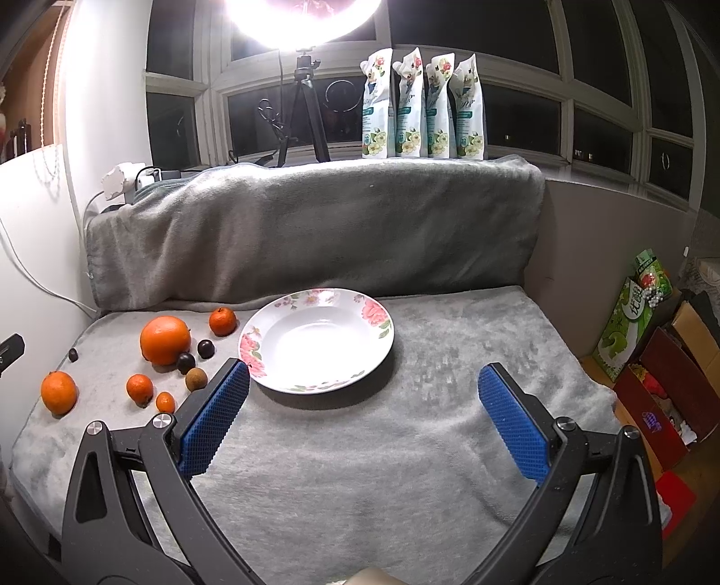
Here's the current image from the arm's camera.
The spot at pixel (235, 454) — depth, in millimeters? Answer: 198 millimeters
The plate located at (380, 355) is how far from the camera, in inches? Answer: 10.7 inches
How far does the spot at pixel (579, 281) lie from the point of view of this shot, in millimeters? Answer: 433 millimeters
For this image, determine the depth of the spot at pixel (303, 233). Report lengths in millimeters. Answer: 360 millimeters
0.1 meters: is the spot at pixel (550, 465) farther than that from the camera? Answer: no
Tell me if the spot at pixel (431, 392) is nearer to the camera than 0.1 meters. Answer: no
